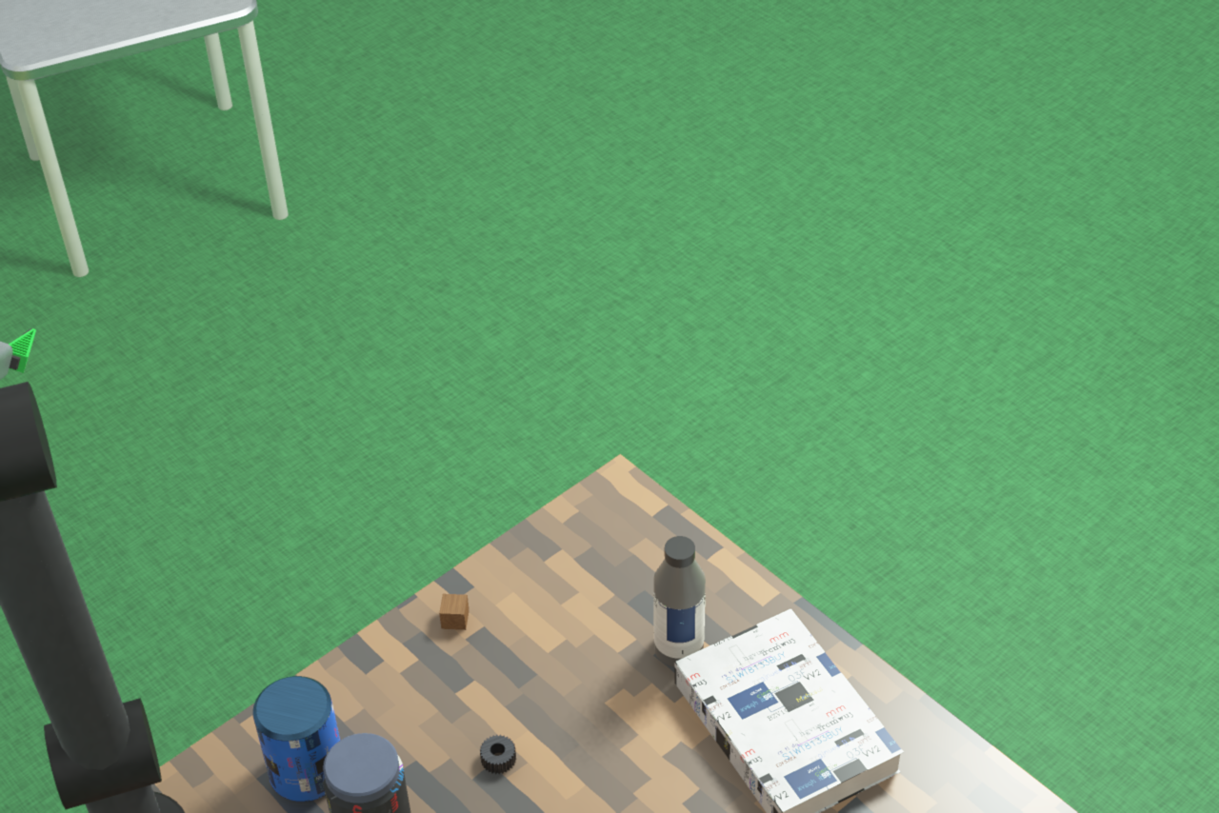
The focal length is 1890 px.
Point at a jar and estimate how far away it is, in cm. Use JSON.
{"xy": [365, 777], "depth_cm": 171.5}
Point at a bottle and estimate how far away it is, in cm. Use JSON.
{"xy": [678, 603], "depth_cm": 185.5}
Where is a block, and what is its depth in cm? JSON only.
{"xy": [454, 611], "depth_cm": 195.3}
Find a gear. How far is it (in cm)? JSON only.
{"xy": [498, 747], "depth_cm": 185.4}
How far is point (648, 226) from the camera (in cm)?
351.5
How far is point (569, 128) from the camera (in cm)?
373.0
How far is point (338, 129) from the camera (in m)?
3.743
